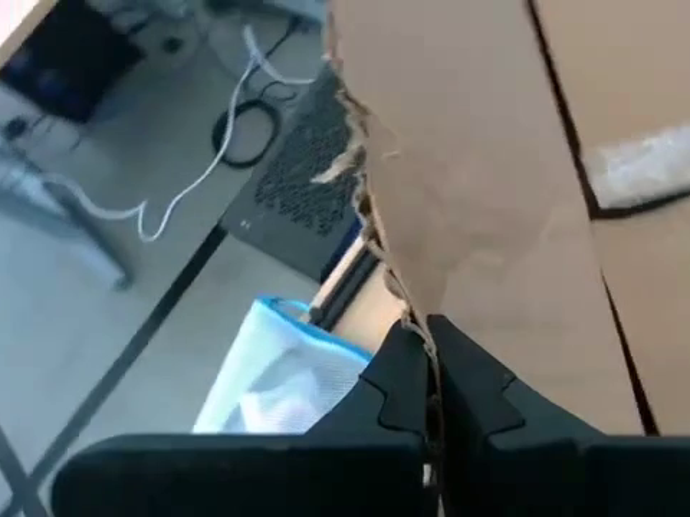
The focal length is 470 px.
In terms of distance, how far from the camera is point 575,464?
37 millimetres

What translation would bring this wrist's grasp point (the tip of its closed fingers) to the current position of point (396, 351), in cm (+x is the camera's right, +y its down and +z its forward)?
(-0.9, -0.3, -2.3)

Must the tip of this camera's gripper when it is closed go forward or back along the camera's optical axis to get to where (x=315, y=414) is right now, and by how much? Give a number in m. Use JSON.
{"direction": "forward", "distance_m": 0.335}

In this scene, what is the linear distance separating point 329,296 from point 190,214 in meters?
1.306

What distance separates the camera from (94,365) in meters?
1.612

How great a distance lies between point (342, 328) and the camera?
19.97 inches

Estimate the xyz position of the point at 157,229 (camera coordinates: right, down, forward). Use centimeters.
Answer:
(-67.1, -10.6, 173.1)

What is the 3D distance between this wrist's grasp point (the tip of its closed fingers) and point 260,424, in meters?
0.388

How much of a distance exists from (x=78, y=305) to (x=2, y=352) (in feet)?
1.209

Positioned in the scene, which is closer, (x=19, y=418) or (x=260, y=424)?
(x=260, y=424)

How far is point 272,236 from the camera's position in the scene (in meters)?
0.785

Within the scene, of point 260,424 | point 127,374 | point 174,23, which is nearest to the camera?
point 260,424

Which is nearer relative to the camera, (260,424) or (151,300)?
(260,424)

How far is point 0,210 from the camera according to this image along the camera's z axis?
1.565 metres

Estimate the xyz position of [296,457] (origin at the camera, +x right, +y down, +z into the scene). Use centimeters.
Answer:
(-0.4, 1.5, 3.5)

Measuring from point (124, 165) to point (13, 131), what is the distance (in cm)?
86.7

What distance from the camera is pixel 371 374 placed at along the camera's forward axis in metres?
0.075

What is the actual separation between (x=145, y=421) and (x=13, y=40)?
3.463 feet

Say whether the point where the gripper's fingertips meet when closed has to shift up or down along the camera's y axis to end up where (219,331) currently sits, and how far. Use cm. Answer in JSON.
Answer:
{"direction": "down", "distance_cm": 20.3}

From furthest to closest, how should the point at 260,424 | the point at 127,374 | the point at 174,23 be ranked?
1. the point at 174,23
2. the point at 127,374
3. the point at 260,424

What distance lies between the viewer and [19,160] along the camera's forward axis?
220.2cm

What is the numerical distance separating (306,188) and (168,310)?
3.206 feet

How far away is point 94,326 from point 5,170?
1.090m

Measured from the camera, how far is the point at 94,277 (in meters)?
1.769

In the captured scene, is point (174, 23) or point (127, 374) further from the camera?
point (174, 23)

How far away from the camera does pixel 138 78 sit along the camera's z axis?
2126mm

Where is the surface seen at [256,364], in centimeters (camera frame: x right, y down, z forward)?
(-8.8, 10.7, 47.7)
